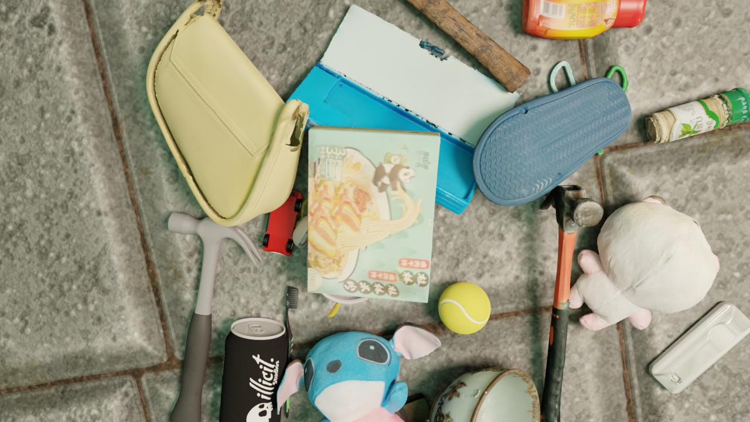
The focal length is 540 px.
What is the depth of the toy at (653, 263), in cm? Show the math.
Endpoints: (578, 263), (719, 263)
Physical size ≈ 16.9 cm
Apparent size = 719 - 578 = 141 px
Depth = focal length · physical size / apparent size = 540 · 16.9 / 141 = 64.7 cm
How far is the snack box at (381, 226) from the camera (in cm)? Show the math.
Endpoints: (375, 130), (376, 298)
Physical size ≈ 19.2 cm
Apparent size = √((376 - 375)² + (298 - 130)²) = 168 px
Depth = focal length · physical size / apparent size = 540 · 19.2 / 168 = 61.7 cm
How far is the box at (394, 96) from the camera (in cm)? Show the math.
Endpoints: (297, 86), (475, 190)
Physical size ≈ 25.4 cm
Apparent size = √((475 - 297)² + (190 - 86)²) = 206 px
Depth = focal length · physical size / apparent size = 540 · 25.4 / 206 = 66.6 cm
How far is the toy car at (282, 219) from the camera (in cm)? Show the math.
Endpoints: (294, 191), (281, 254)
Physical size ≈ 8.4 cm
Apparent size = √((294 - 281)² + (254 - 191)²) = 64 px
Depth = focal length · physical size / apparent size = 540 · 8.4 / 64 = 70.9 cm
